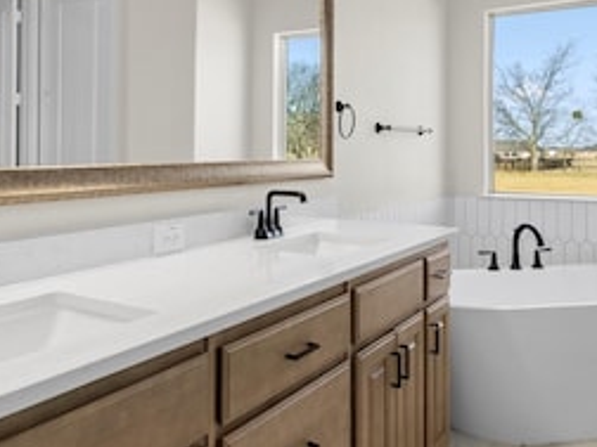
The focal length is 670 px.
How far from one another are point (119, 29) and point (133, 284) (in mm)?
705

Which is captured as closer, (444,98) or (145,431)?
(145,431)

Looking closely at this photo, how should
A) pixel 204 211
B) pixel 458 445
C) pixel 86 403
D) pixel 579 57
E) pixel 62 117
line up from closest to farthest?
pixel 86 403, pixel 62 117, pixel 204 211, pixel 458 445, pixel 579 57

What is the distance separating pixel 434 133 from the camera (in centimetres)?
393

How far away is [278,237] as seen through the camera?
226 cm

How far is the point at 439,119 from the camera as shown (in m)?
4.01

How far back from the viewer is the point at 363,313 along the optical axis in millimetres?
1822

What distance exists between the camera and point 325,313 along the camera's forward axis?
1643mm

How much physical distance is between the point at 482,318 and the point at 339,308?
1.21 m

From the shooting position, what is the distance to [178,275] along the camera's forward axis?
1.62 metres

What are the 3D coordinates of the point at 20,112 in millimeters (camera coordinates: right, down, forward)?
(-643, -261, 1517)

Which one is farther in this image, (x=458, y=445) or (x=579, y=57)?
(x=579, y=57)

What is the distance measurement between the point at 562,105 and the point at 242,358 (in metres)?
3.23

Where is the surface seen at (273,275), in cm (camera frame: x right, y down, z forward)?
(-6, 11, 160)

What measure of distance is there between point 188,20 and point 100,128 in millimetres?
505

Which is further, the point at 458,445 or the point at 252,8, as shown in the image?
the point at 458,445

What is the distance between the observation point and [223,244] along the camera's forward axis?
211 cm

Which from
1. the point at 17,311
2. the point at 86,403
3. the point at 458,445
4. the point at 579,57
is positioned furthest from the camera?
the point at 579,57

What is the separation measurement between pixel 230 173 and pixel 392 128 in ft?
4.37

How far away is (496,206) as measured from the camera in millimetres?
4085

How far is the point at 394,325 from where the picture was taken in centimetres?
203

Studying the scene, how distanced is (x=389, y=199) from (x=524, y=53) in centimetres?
144

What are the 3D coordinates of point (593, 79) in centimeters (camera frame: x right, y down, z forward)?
(170, -85, 384)
